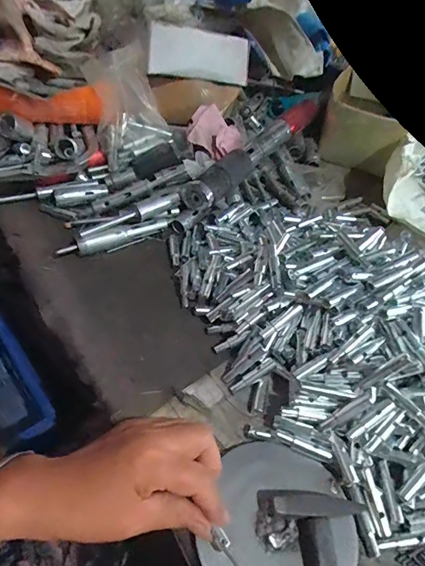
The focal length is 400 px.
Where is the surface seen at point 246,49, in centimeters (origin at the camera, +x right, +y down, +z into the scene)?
(5.1, -34.9, 60.3)

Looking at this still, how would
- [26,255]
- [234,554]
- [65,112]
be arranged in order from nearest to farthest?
[234,554]
[26,255]
[65,112]

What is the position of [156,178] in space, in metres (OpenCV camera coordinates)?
(-0.073, -0.137, 0.527)

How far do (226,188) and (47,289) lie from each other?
24.7cm

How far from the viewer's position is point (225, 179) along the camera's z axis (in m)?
0.510

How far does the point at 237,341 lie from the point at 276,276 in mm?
79

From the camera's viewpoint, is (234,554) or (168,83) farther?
(168,83)

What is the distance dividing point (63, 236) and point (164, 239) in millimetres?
124

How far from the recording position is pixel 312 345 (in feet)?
1.286

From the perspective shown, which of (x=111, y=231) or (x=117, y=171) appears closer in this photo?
(x=111, y=231)

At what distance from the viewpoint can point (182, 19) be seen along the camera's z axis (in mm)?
558

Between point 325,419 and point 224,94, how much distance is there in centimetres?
48.3

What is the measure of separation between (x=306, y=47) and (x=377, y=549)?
632 mm

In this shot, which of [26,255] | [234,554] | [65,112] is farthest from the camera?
[65,112]

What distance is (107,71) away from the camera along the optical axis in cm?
50.2

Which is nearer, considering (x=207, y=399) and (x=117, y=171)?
(x=207, y=399)

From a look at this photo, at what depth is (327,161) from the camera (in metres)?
0.654

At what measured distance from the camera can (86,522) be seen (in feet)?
0.900

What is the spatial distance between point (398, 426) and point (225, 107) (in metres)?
0.484

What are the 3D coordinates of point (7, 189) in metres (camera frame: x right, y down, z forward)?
(-0.257, -0.118, 0.507)

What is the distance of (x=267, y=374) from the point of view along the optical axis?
39.5cm

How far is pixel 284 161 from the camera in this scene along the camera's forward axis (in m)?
0.611

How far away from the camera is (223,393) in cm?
39.4
